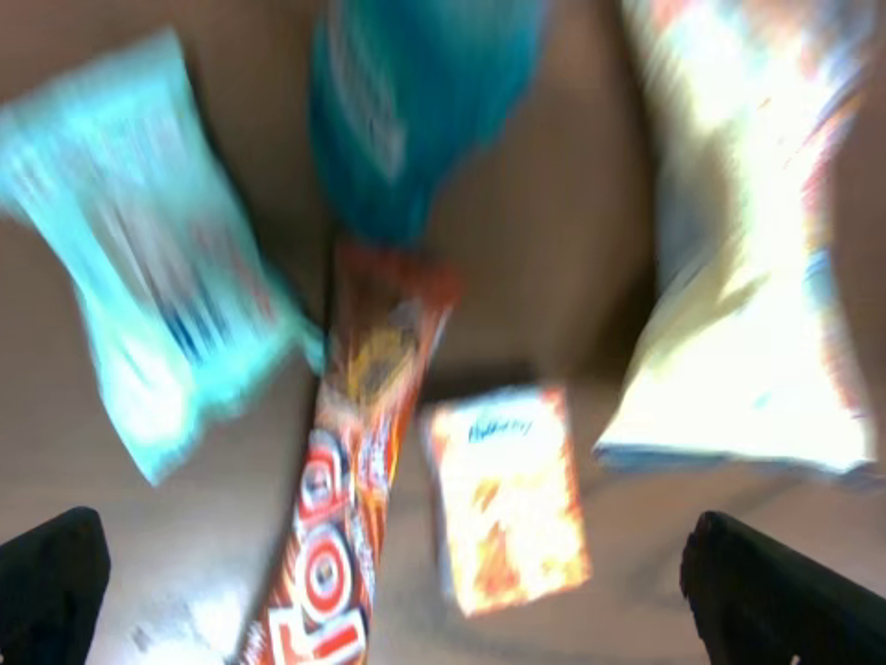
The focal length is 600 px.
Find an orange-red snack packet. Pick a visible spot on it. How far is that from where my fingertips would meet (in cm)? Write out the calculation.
Where the fingertips would meet: pixel (385, 545), depth ≈ 9.5 cm
Orange-red snack packet: pixel (495, 435), depth ≈ 21.6 cm
Forward = object depth - fingertip depth = 21.6 - 9.5 = 12.1 cm
Right of the fingertips ≈ 3.8 cm
Down from the fingertips ≈ 0.3 cm
Total distance = sqrt(forward^2 + right^2 + down^2) = sqrt(12.1^2 + 3.8^2 + 0.3^2) = 12.7 cm
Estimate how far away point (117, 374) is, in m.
0.191
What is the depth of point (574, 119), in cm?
26.2
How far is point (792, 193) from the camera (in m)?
0.217
